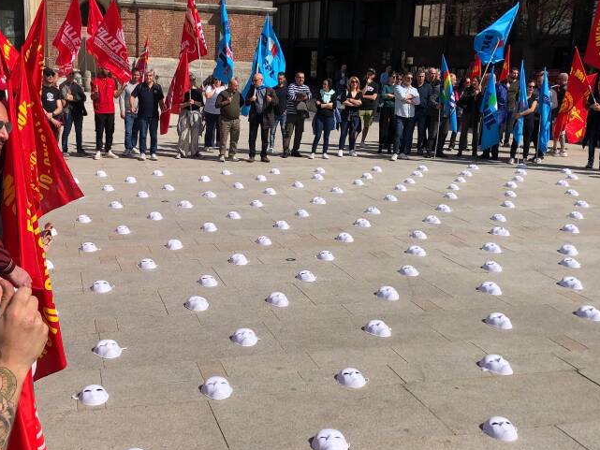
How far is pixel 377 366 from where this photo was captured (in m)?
5.09

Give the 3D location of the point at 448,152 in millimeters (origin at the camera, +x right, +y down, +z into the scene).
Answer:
(3376, -1649, 17912)

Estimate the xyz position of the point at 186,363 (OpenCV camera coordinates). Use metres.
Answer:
(-0.74, 0.90, 5.00)

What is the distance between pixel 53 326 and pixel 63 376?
1973 millimetres

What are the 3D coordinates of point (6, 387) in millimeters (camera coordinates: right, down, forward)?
(-604, 335, 1563)

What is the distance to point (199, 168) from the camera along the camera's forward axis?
45.5ft

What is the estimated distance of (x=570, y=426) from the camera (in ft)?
14.3

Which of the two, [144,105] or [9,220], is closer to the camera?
[9,220]

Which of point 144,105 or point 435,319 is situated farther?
point 144,105

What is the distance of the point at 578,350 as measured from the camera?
555 centimetres

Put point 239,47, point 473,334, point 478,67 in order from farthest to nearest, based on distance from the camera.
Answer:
point 239,47
point 478,67
point 473,334

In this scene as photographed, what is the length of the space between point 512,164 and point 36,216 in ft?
46.6

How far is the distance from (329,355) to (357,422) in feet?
3.26

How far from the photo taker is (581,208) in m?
11.2

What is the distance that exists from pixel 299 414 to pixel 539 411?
4.64 feet

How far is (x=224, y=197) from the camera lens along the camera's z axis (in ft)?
36.3

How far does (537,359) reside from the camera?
5.33m

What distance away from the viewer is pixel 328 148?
1717cm

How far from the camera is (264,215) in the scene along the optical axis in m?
9.93

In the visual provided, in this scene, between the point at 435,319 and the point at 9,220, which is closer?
the point at 9,220

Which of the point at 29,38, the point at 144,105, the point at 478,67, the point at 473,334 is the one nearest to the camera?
the point at 29,38

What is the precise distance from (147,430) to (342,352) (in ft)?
5.49

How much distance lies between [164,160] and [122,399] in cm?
1069
